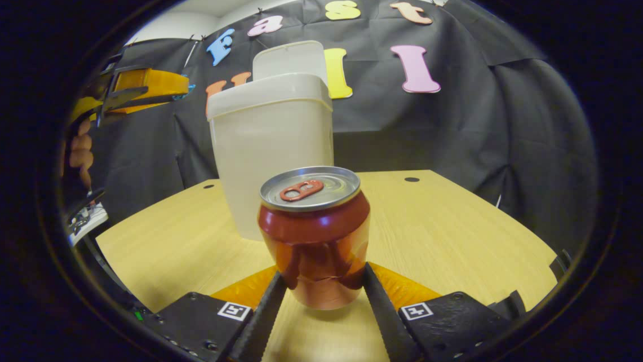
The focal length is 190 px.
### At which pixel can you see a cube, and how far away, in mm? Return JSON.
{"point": null, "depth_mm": null}

### 100 mm — is the wooden table at column 460, row 237 closer than that to the camera? Return JSON.
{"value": false}

### What depth does the camera see the bin at (mm)? No need to be exact. Return JSON.
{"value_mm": 245}

### Depth estimate for the red pop can, please. Measure in mm. No need to be exact. Return JSON.
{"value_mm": 79}

